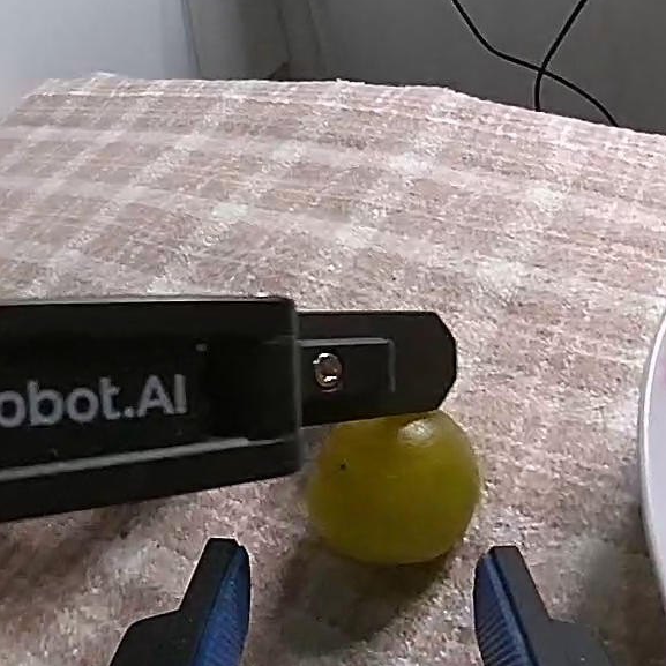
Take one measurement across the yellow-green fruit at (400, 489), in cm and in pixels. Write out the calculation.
Real span ≈ 3.6 cm
Opposite edges: (304, 501), (484, 480)
Span in pixels = sqrt((484 - 304)^2 + (501 - 480)^2) = 181 px
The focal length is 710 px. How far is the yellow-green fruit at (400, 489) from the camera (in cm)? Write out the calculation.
Distance from the camera = focal length * real span / span in pixels = 710 * 3.6 / 181 = 14.1 cm
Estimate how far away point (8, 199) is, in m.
0.28
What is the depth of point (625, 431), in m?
0.16
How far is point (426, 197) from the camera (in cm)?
22.7
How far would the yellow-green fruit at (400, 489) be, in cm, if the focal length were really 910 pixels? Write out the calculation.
Distance from the camera = focal length * real span / span in pixels = 910 * 3.6 / 181 = 18.1 cm
